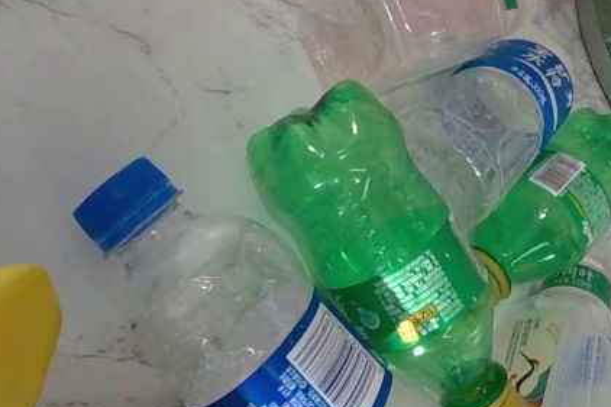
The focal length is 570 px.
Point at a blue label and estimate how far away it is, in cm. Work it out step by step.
Location: (529, 60)
Edges: (489, 49), (567, 116)
Size in pixels = √((567 − 489)² + (116 − 49)²) = 103 px
True size ≈ 5.6 cm
Depth = focal length × true size / size in pixels = 570 × 5.6 / 103 = 31.0 cm
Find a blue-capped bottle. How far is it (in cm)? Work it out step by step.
Location: (479, 131)
Edges: (455, 73), (527, 166)
Size in pixels = √((527 − 455)² + (166 − 73)²) = 118 px
True size ≈ 5.9 cm
Depth = focal length × true size / size in pixels = 570 × 5.9 / 118 = 28.5 cm
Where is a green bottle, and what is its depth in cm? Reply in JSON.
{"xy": [335, 174], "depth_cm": 21.3}
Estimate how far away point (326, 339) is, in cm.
17.8
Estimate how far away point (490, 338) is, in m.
0.23
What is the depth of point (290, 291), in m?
0.18
